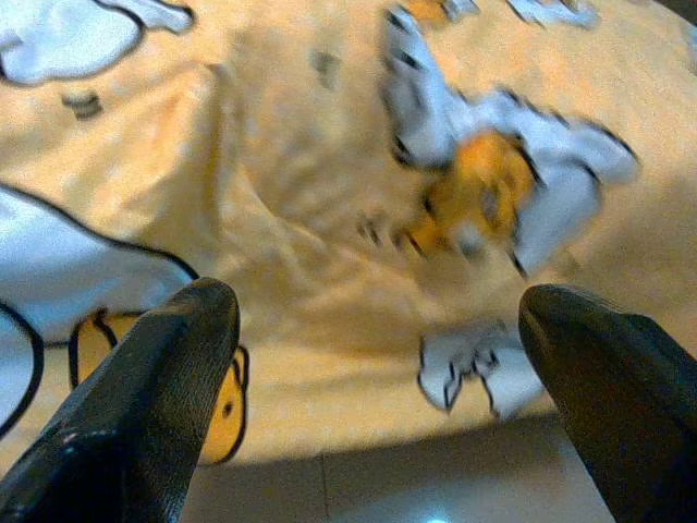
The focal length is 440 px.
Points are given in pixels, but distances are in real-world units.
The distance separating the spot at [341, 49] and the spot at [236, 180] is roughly 127 mm.
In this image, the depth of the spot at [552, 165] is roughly 369 mm.
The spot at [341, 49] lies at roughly 333 mm from the camera.
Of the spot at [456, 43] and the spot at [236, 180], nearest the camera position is the spot at [236, 180].
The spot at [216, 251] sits 344 mm from the camera.
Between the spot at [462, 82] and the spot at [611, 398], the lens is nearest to the spot at [611, 398].
